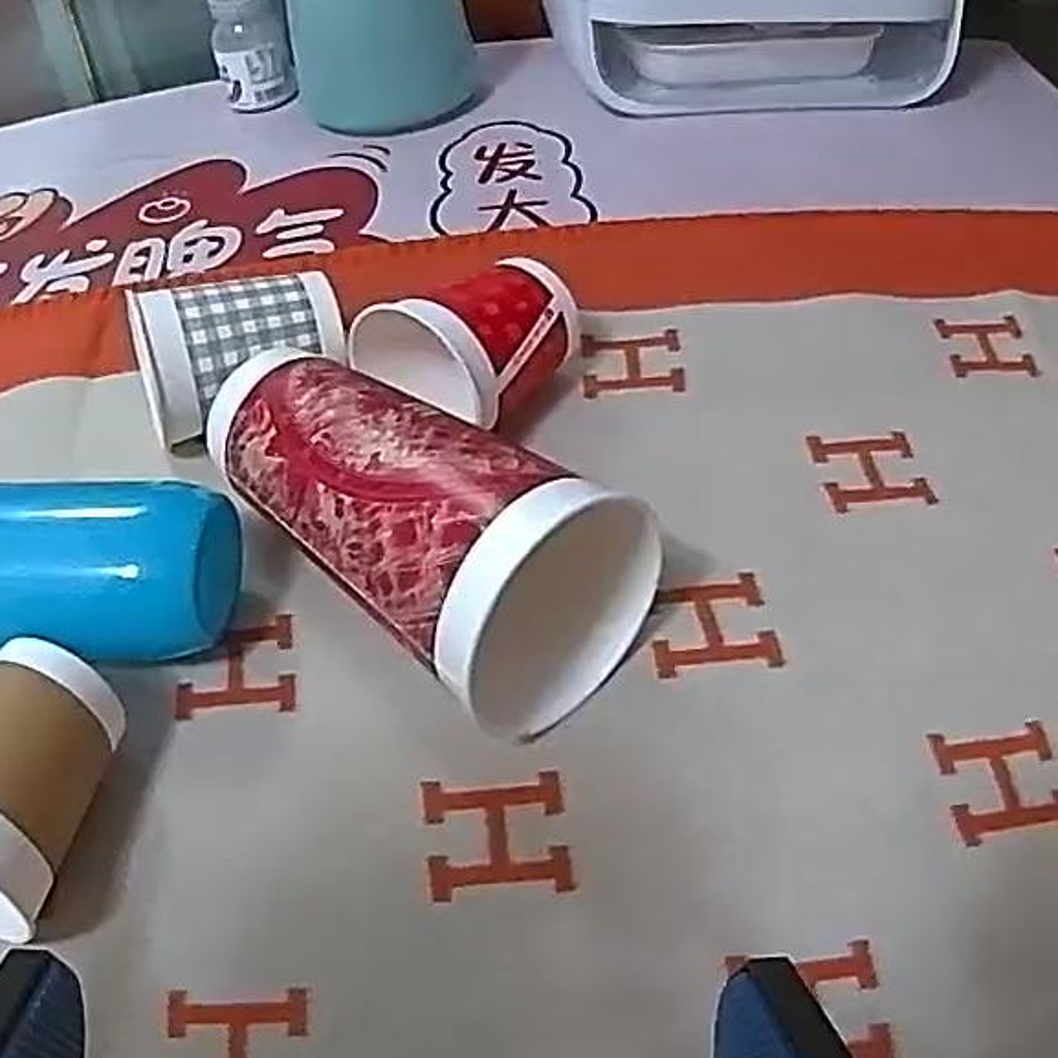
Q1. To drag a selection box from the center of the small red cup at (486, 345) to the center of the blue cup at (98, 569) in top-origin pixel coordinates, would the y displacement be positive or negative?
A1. positive

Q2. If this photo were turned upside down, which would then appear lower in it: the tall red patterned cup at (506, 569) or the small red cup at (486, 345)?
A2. the small red cup

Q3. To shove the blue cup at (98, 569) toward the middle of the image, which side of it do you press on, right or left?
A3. left

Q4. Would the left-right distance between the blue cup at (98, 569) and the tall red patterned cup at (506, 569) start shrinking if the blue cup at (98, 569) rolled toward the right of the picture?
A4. yes

